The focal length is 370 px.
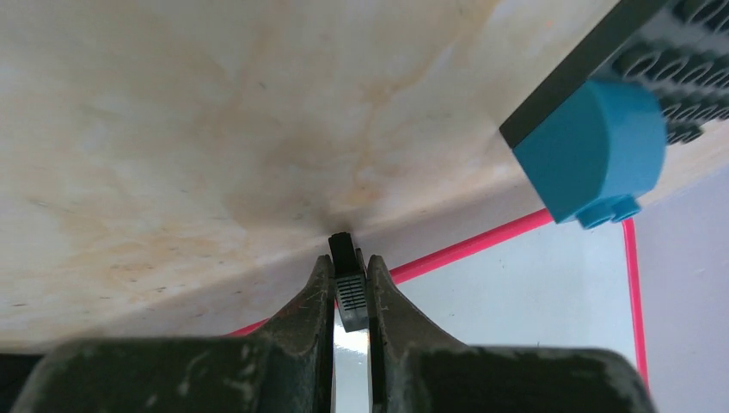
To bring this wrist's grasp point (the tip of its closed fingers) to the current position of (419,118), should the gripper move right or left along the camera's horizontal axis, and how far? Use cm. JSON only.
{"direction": "right", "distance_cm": 1.9}

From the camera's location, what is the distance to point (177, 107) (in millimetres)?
73

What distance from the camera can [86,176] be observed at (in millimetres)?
80

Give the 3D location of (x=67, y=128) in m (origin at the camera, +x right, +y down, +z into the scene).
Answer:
(-0.055, -0.015, 0.068)

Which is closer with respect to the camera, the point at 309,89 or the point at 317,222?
the point at 309,89

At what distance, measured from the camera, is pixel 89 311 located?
14.2 centimetres

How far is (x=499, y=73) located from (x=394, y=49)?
37mm

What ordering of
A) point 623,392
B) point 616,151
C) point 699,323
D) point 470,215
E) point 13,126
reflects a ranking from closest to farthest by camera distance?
1. point 623,392
2. point 13,126
3. point 616,151
4. point 470,215
5. point 699,323

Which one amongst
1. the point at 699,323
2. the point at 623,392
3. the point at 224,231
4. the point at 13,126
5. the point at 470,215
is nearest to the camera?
the point at 623,392

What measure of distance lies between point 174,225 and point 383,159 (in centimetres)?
6.7

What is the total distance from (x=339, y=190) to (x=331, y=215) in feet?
0.060

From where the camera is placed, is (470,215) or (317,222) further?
(470,215)

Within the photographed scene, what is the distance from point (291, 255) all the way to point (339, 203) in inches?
1.68

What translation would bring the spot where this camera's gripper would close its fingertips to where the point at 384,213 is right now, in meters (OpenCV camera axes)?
(0.012, -0.018, 0.011)

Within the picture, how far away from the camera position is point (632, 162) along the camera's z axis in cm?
10.3

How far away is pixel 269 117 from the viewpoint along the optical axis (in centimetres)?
8.4

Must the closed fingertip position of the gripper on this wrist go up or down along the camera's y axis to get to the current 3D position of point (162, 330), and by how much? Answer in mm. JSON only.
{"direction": "down", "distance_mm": 44}

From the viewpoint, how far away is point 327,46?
73 millimetres

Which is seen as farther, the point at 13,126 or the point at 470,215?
the point at 470,215

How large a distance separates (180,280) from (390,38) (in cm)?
12.3

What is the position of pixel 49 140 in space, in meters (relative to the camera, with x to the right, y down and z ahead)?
(-0.059, -0.013, 0.069)

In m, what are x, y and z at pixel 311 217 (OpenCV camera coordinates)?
(-0.020, 0.003, 0.138)

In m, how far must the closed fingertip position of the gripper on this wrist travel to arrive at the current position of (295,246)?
0.027

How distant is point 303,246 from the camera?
0.528ft

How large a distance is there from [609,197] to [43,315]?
0.633 feet

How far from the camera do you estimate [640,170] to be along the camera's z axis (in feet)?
0.349

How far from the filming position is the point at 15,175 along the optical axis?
0.240 ft
